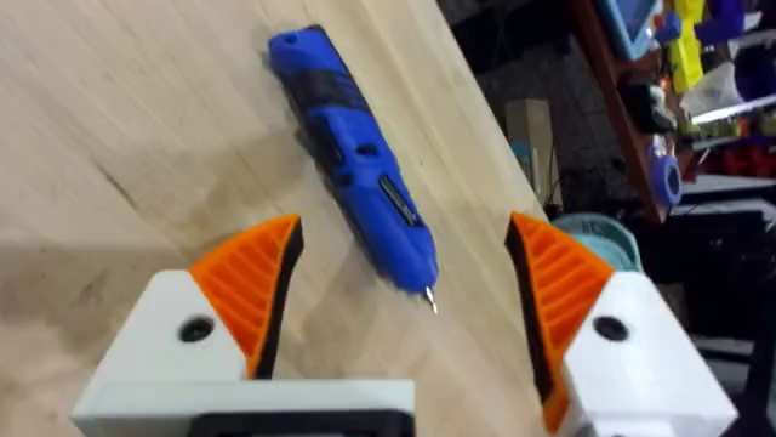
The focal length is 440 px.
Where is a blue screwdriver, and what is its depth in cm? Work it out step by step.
Location: (352, 151)
Edges: (331, 186), (393, 155)
Size in the image = √((393 - 331)² + (186 - 155)²) = 69 px
Physical size ≈ 3.3 cm
Depth = focal length × physical size / size in the image = 440 × 3.3 / 69 = 21.0 cm
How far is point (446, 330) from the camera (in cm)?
28.8
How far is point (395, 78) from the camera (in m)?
0.237
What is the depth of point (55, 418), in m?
0.148
